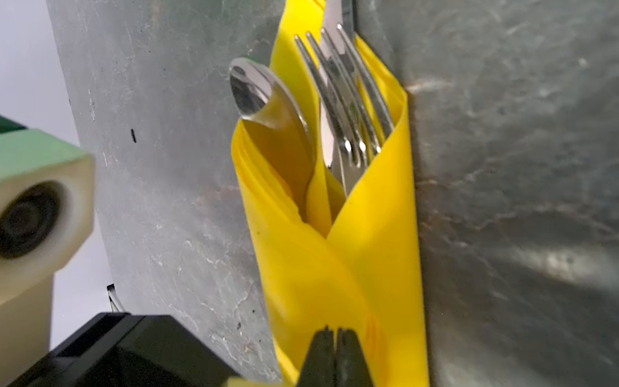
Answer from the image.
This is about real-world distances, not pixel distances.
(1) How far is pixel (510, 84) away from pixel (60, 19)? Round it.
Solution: About 53 centimeters
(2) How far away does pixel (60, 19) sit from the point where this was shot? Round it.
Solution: About 45 centimeters
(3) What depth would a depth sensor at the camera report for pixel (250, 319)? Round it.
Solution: About 22 centimeters
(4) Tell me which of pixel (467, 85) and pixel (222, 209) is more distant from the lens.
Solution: Pixel (222, 209)
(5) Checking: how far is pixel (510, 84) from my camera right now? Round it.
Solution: About 7 centimeters
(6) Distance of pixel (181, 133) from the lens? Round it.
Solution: About 23 centimeters
